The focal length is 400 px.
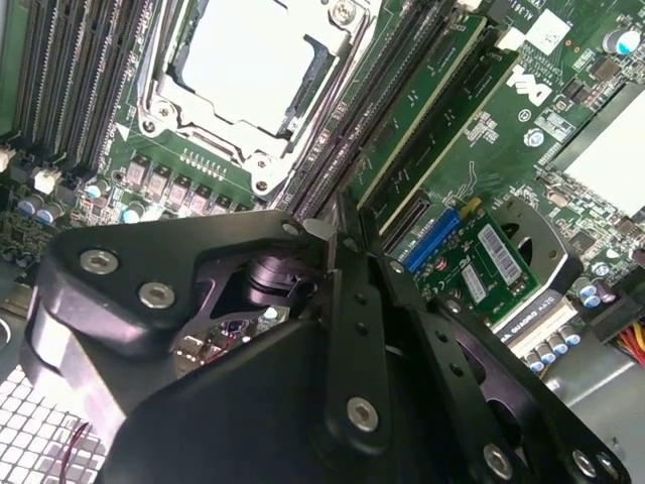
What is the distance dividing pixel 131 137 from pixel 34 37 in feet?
0.163

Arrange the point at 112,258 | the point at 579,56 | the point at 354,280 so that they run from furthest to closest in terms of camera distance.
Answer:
the point at 579,56
the point at 354,280
the point at 112,258

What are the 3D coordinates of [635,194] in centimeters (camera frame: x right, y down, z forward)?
(14.0, -2.0, 17.6)

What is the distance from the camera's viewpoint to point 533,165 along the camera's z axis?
0.595ft

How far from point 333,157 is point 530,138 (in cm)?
8.7

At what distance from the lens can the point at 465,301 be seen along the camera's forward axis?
0.517 ft

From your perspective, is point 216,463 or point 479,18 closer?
point 216,463

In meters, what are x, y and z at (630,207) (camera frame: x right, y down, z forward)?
(0.141, -0.014, 0.179)

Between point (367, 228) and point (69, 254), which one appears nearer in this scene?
point (69, 254)

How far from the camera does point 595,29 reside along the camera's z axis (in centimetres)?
15.1

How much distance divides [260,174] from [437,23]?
96mm

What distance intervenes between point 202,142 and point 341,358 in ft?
0.437

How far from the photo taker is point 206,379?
66 mm

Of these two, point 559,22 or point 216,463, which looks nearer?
point 216,463

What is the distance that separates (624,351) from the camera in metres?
0.204

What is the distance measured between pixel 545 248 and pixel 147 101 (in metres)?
0.166

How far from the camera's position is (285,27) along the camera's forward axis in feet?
0.488

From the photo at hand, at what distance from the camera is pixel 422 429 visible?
0.076m

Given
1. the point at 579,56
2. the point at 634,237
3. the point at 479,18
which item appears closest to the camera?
the point at 479,18

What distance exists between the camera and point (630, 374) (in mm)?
207

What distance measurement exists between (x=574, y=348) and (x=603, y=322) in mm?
33

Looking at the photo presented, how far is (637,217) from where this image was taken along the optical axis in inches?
7.60

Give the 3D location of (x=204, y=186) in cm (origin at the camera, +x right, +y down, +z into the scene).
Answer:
(-5.6, -2.6, 19.2)
